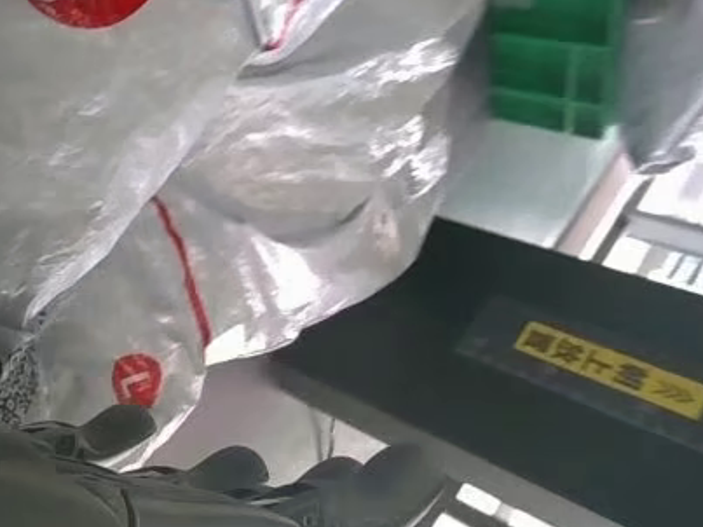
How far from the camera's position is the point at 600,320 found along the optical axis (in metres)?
0.447

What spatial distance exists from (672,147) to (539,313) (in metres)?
0.206

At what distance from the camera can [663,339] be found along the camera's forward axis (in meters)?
0.433

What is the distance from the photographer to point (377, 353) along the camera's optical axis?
1.473 ft

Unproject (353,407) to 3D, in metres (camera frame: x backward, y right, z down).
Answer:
(-0.438, 0.000, 0.083)

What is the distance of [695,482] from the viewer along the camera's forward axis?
374mm

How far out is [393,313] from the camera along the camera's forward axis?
467 mm

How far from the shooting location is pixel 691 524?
0.361 metres

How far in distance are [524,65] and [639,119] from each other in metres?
0.114

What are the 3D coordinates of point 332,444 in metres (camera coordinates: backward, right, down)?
(-0.637, -0.018, 0.152)

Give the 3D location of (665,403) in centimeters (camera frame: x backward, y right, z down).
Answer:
(-40.5, 15.6, 7.1)

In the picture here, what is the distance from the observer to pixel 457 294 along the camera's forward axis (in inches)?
18.54

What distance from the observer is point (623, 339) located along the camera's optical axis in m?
0.435

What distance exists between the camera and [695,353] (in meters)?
0.426
